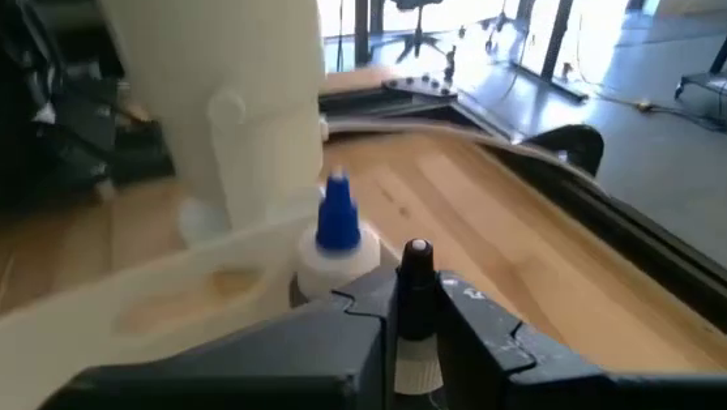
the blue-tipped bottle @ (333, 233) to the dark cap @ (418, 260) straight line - 4 centimetres
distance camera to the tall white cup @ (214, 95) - 20 centimetres
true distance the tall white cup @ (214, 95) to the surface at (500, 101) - 277 centimetres
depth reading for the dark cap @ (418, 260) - 10 centimetres
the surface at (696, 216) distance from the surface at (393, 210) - 201 centimetres
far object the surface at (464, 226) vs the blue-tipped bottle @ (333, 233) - the surface at (464, 226)
